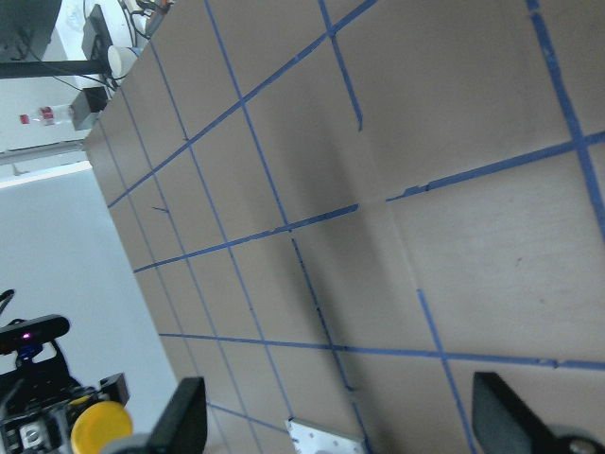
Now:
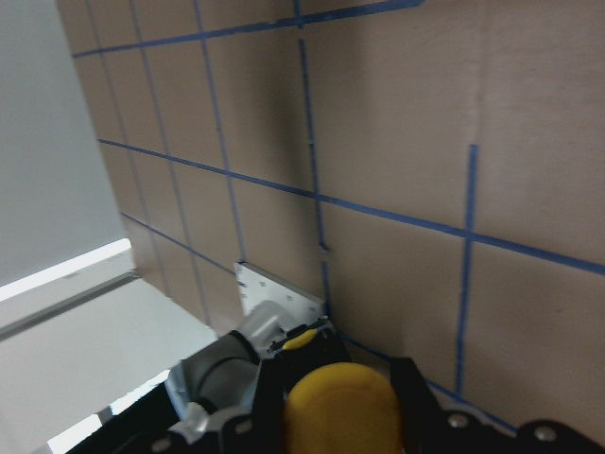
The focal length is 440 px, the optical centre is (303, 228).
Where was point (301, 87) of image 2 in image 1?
[300, 270]
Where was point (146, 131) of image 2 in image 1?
[198, 321]
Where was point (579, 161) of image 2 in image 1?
[483, 288]
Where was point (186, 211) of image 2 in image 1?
[238, 382]
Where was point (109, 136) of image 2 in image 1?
[167, 330]
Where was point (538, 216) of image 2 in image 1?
[477, 331]
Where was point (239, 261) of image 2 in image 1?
[289, 418]
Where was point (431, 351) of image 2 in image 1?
out of view
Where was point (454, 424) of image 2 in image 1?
on the gripper
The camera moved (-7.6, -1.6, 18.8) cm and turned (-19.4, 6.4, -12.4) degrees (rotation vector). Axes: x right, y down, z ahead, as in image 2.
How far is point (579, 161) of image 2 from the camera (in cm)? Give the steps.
Same point in image 1: (483, 288)
Lens distortion: small
With the camera's turn undone = (483, 288) rotated by (19.4, -6.4, 12.4) degrees = (427, 170)
Disparity in x = 427 - 579 = -152 px
Pixels from centre = 427 - 303 = 124 px
Depth = (focal length × move right - pixels from centre × move ahead) / disparity = (440 × (-7.6) - 124 × 18.8) / (-152) = (-3344 - 2331.2) / (-152) = -5675.2 / (-152) = 37.3 cm
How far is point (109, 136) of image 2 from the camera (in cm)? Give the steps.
Same point in image 1: (167, 330)
Lens distortion: small
With the camera's turn undone = (167, 330) rotated by (19.4, -6.4, 12.4) degrees = (109, 143)
Disparity in y = 143 - 136 = 7 px, too small to triangulate
Estimated depth ≈ 120.1 cm
